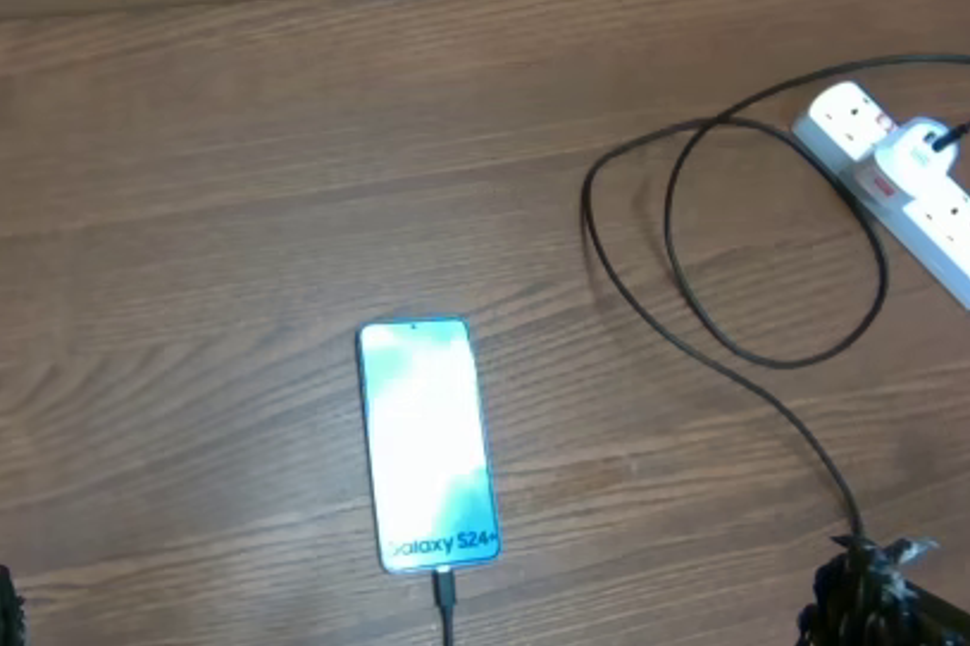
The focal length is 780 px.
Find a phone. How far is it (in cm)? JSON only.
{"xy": [427, 446], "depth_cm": 49.3}
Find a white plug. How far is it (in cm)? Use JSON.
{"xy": [878, 153], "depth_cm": 56.8}
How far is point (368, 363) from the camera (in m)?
0.502
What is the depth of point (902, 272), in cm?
60.3
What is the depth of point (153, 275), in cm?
50.3
